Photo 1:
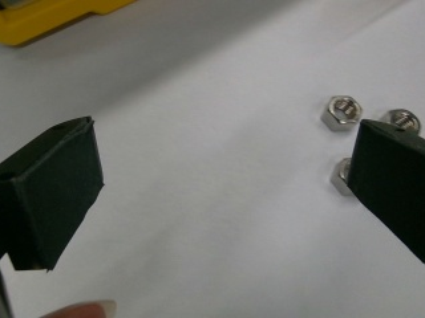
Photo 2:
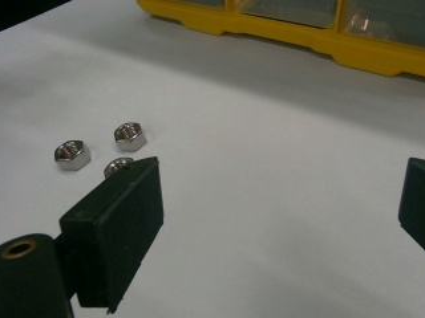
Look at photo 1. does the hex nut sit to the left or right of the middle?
Right.
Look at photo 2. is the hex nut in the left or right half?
Left.
